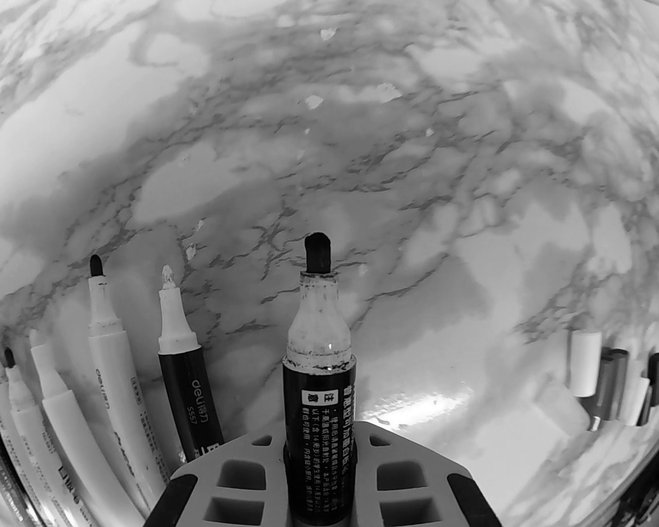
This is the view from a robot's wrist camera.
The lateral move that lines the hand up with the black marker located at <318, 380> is 0.4 centimeters to the right.
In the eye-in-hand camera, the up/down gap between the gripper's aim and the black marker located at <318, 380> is 3.5 centimeters up.
